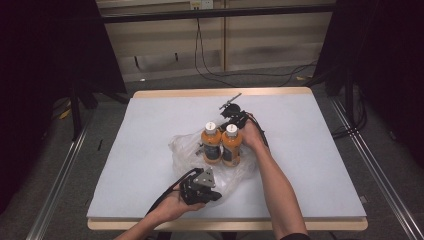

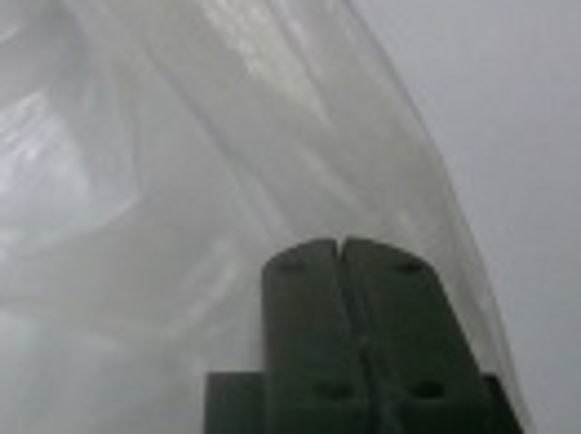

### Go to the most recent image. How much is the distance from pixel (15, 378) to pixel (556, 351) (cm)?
6.8

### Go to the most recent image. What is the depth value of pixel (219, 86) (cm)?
11.5

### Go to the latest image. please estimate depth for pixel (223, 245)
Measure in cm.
10.5

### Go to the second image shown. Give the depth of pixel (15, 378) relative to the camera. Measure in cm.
9.6

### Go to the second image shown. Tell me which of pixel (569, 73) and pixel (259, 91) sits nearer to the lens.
pixel (259, 91)

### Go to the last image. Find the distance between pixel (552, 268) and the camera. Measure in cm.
12.8

